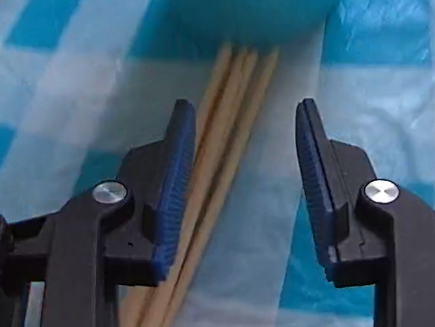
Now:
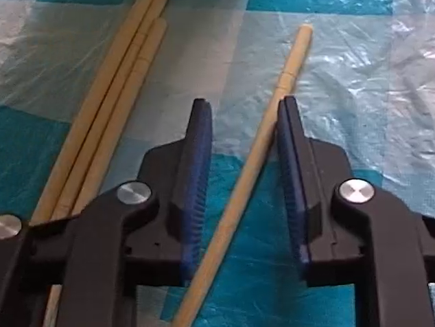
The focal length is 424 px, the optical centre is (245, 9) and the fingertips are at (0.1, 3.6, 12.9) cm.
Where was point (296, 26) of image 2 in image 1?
[360, 79]
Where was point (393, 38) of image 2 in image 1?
out of view
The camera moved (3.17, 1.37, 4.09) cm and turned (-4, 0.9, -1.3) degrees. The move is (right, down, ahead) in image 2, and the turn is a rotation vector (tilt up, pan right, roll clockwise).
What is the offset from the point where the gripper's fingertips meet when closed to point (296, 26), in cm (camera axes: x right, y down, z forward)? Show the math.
Match in image 1: (360, 79)
Lens distortion: too large to triangulate
Depth: about 15.1 cm
Right of the camera = (x - centre x) * depth / focal length = (296 - 245) * 15.1 / 424 = 1.8 cm
Down from the camera = (y - centre y) * depth / focal length = (26 - 9) * 15.1 / 424 = 0.6 cm
Offset = (right, down, depth) - fingertips = (1.8, 0.6, 15.1) - (0.1, 3.6, 12.9) = (1.7, -3.0, 2.2) cm
Is that point where the fingertips would close? no
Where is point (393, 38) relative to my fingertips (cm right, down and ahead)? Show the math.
Match in image 1: out of view, so can't triangulate
Depth: about 13.9 cm
Right of the camera: about 5.1 cm
Down from the camera: about 1.0 cm
Offset = (right, down, depth) - fingertips = (5.1, 1.0, 13.9) - (0.1, 3.6, 12.9) = (5.0, -2.6, 1.0) cm
Is that point where the fingertips would close? no
